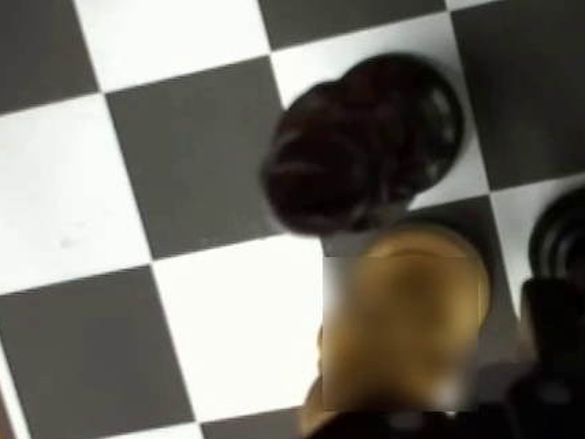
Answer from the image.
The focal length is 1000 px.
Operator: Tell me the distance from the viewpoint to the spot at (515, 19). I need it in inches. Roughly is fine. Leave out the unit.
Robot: 8
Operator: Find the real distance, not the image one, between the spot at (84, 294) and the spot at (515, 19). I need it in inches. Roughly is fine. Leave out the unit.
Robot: 5
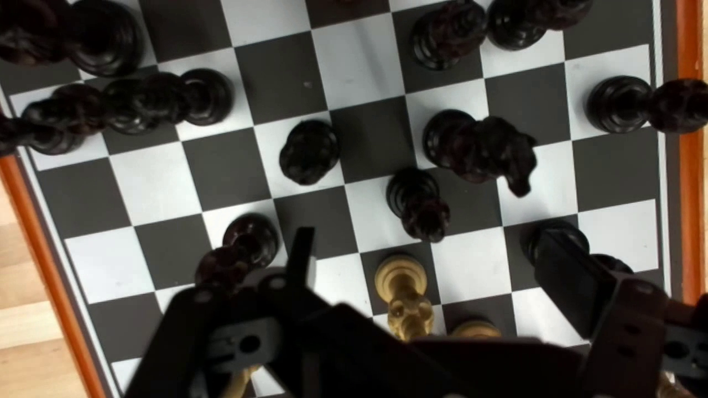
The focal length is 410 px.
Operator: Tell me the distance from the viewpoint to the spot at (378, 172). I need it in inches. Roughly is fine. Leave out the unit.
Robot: 8
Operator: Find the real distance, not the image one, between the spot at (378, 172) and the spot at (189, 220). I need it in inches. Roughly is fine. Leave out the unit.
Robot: 4
